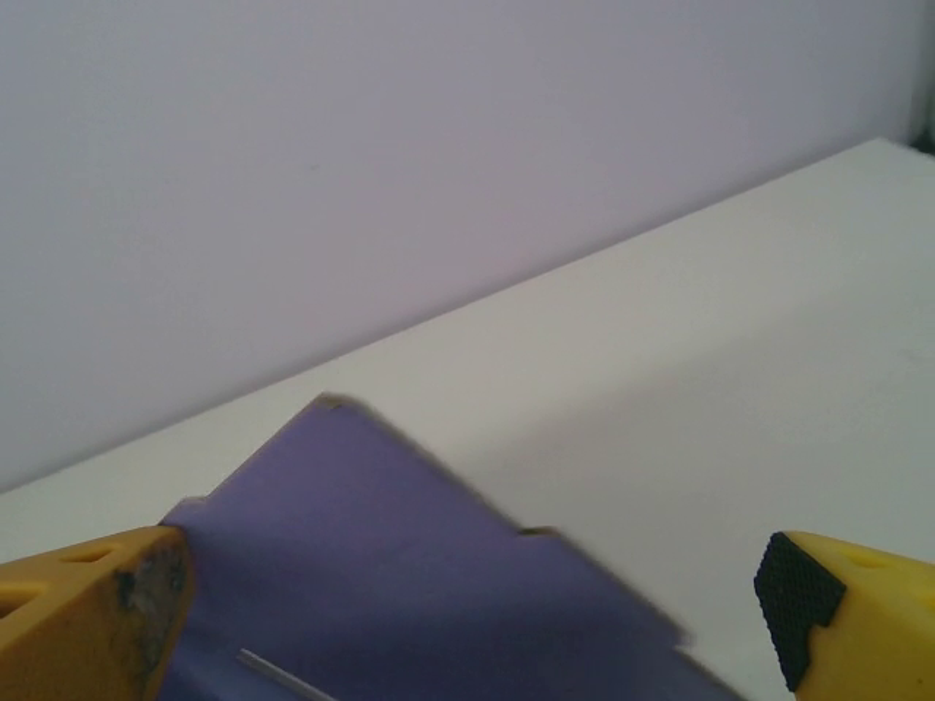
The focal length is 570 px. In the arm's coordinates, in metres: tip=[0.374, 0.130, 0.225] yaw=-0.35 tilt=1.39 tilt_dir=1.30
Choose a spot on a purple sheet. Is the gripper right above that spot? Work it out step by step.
Purple sheet: pixel (411, 586)
Where the gripper would land: below the image
Gap right in the image ≈ -0.011 m
Gap up in the image ≈ -0.001 m
Image right, in the arm's axes = (cos(yaw), sin(yaw)) = (cos(-0.35), sin(-0.35)) = (0.939, -0.343)
Image up, in the arm's axes = (-sin(yaw), cos(yaw)) = (0.343, 0.939)
Move = gap right × image right + gap up × image up = -0.011 × (0.939, -0.343) + (-0.001) × (0.343, 0.939) = (-0.011, 0.003) m
Target = tip + move = (0.374, 0.130) + (-0.011, 0.003) = (0.363, 0.133) m
Distance to move = √((-0.011)² + 0.003²) = 0.011 m
Lined up (within 0.02 m)? 0.011 < 0.02, so yes
